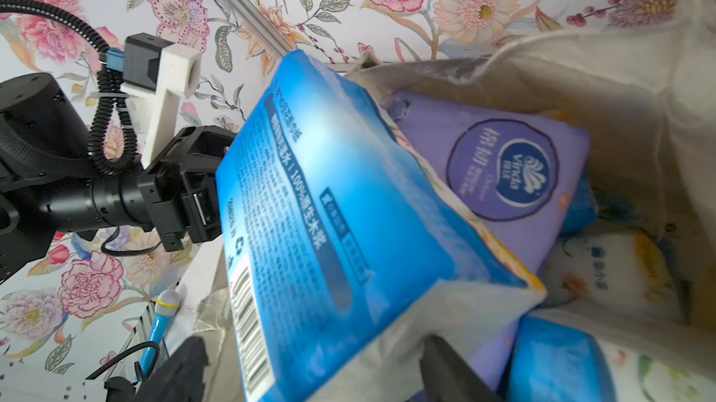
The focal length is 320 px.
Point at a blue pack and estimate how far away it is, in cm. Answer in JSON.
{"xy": [365, 264], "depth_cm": 8.2}
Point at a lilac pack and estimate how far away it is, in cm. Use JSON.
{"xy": [506, 159], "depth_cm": 14.0}
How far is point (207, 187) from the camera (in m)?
0.24
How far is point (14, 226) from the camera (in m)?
0.24
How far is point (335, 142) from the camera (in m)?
0.11
